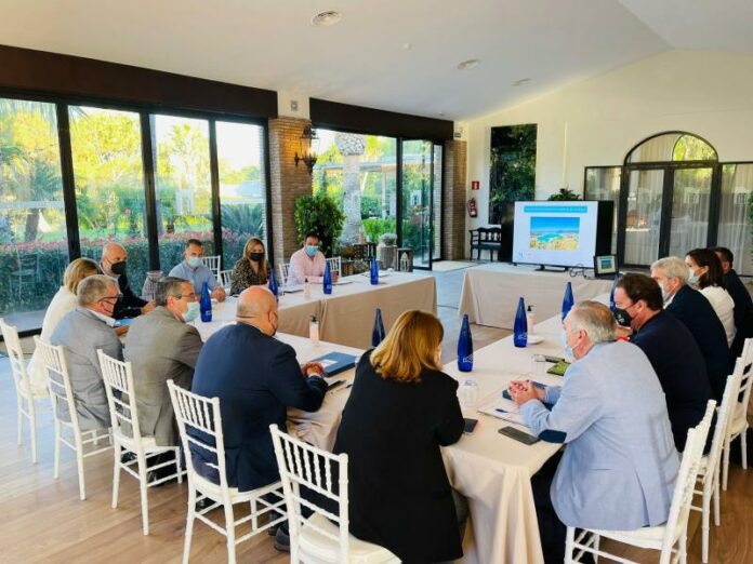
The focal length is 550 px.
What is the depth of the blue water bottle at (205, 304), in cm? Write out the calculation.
Opposite edges: (204, 282), (206, 322)
Physical size ≈ 30.3 cm
Apparent size = √((206 - 204)² + (322 - 282)²) = 40 px
Depth = focal length · physical size / apparent size = 550 · 30.3 / 40 = 416.6 cm
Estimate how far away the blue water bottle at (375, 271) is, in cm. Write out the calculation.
Opposite edges: (374, 257), (374, 285)
Physical size ≈ 29.1 cm
Apparent size = 285 - 257 = 28 px
Depth = focal length · physical size / apparent size = 550 · 29.1 / 28 = 571.6 cm
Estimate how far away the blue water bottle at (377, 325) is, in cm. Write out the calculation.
Opposite edges: (378, 307), (375, 347)
Physical size ≈ 22.9 cm
Apparent size = √((378 - 375)² + (347 - 307)²) = 40 px
Depth = focal length · physical size / apparent size = 550 · 22.9 / 40 = 314.9 cm
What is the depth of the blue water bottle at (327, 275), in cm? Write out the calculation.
Opposite edges: (327, 260), (327, 294)
Physical size ≈ 32.3 cm
Apparent size = 294 - 260 = 34 px
Depth = focal length · physical size / apparent size = 550 · 32.3 / 34 = 522.5 cm
